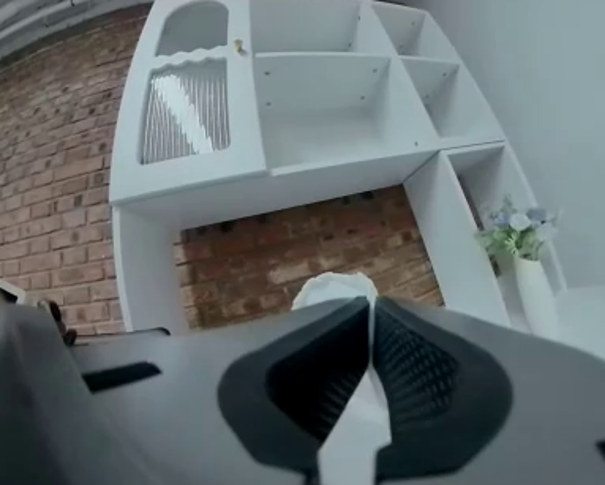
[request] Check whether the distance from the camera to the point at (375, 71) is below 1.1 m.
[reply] yep
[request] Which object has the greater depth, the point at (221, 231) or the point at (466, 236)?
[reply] point at (221, 231)
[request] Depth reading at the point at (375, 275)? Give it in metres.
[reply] 0.729
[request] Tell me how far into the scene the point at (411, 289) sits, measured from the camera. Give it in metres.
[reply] 0.726
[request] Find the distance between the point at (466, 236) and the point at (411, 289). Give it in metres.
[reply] 0.300
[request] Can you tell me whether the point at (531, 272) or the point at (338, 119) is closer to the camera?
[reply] point at (531, 272)
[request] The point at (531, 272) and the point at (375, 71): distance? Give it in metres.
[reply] 0.680
